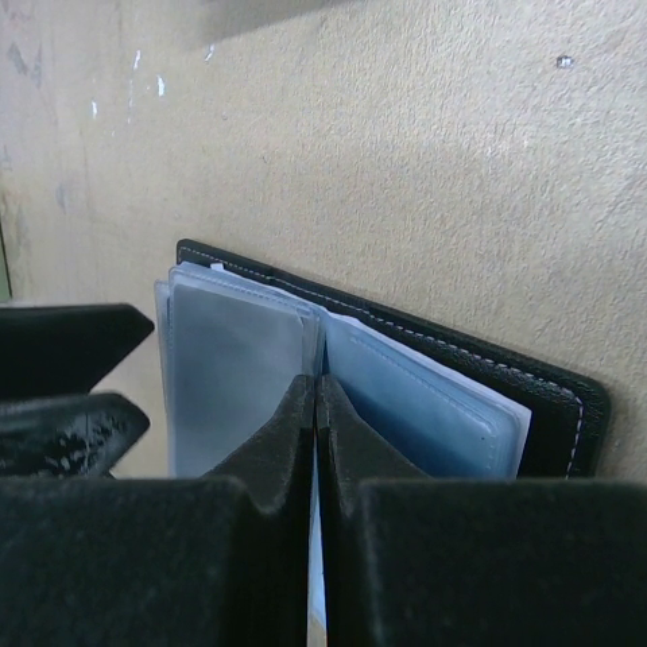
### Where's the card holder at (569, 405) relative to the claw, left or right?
Right.

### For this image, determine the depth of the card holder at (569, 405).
9.8 cm.

